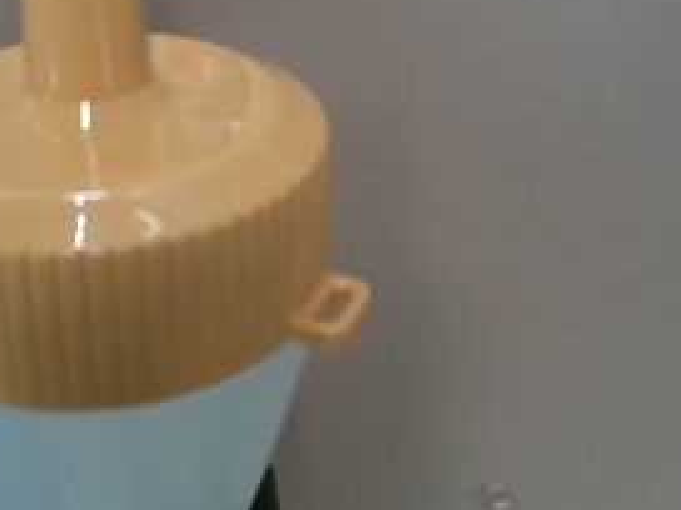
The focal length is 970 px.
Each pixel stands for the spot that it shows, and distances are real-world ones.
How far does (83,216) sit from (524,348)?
21.8cm

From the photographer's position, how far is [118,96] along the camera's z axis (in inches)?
4.01

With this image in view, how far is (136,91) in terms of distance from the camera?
0.338ft

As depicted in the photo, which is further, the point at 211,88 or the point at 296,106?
the point at 296,106

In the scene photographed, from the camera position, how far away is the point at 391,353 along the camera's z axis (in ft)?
0.964

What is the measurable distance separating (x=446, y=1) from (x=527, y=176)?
54 mm

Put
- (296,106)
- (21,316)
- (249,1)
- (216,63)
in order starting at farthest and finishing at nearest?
(249,1), (296,106), (216,63), (21,316)

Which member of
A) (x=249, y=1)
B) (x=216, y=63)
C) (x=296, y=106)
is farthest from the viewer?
(x=249, y=1)

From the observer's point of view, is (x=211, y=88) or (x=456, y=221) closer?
(x=211, y=88)

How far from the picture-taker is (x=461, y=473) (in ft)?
0.981

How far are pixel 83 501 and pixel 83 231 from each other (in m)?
0.035

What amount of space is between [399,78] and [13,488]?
196 mm

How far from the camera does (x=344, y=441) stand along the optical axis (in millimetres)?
301

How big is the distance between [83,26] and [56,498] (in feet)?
0.167

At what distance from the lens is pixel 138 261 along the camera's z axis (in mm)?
87

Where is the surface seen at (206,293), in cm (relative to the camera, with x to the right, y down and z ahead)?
(-1.3, 0.4, 9.2)

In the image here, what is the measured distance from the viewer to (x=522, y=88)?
10.79 inches

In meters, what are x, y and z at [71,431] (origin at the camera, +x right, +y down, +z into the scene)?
(-0.027, 0.018, 0.097)

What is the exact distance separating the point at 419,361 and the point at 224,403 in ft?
0.637

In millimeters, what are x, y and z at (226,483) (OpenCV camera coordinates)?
(-13, 26, 113)

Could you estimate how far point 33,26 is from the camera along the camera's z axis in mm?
97

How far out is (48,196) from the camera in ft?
0.286
